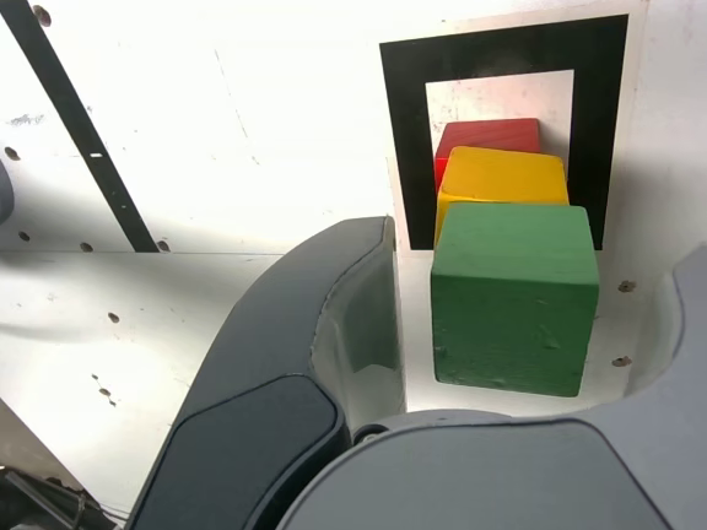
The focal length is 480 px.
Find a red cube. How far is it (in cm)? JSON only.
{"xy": [500, 135], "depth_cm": 19.8}
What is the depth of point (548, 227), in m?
0.125
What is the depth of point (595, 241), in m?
0.233
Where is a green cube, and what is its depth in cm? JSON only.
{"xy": [513, 274], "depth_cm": 11.2}
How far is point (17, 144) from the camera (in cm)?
28.5
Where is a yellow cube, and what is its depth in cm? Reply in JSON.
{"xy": [481, 173], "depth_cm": 16.2}
